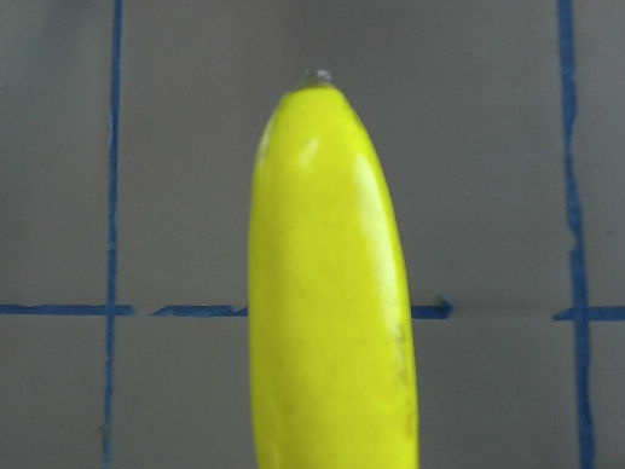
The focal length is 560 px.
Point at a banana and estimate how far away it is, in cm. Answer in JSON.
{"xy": [330, 323], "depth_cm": 10.9}
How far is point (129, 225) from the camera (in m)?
0.529
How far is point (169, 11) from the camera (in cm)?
53.5
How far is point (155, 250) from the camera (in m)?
0.517
